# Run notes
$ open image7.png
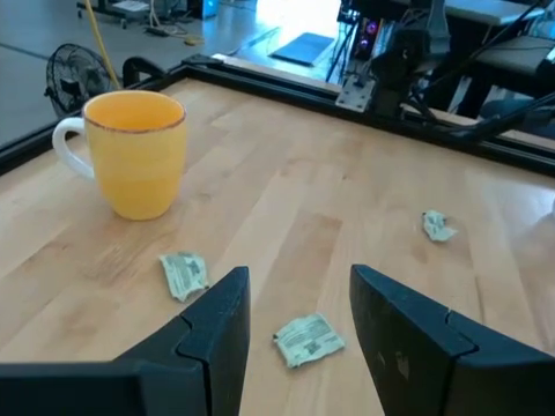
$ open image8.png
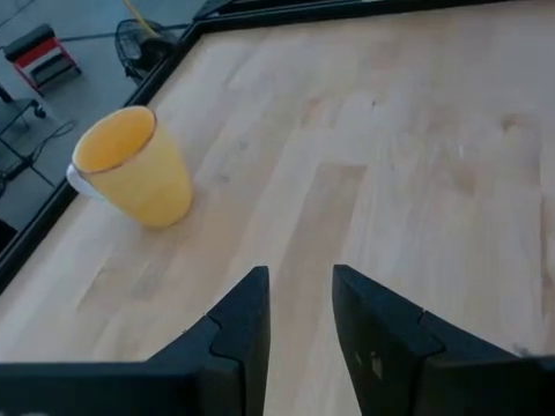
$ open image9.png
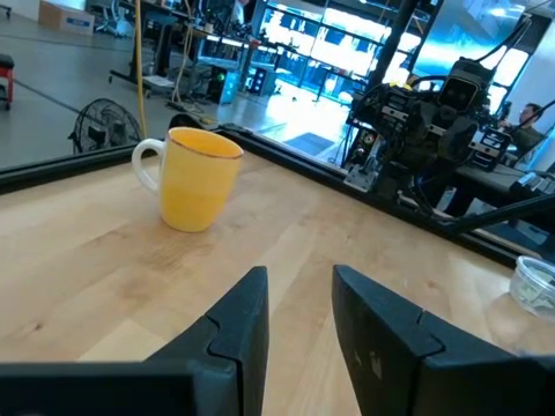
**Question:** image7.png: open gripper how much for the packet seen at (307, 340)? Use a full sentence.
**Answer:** The packet seen at (307, 340) is roughly 3.4 cm across.

